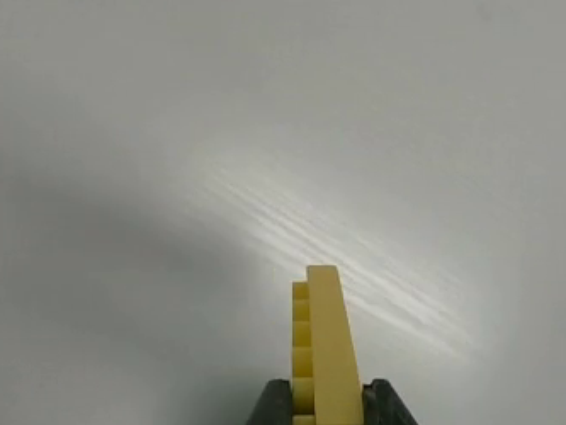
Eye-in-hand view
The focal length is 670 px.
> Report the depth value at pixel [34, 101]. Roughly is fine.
In this image, the depth of pixel [34, 101] is roughly 38 cm.
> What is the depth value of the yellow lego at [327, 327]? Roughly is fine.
The yellow lego at [327, 327] is at a depth of 16 cm.
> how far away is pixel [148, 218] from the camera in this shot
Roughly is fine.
The distance from the camera to pixel [148, 218] is 38 cm.
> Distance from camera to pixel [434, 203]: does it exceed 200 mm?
Yes
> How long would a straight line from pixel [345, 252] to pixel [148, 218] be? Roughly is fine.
The direct distance between pixel [345, 252] and pixel [148, 218] works out to 11 cm.
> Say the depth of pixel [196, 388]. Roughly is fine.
The camera sees pixel [196, 388] at a depth of 38 cm.
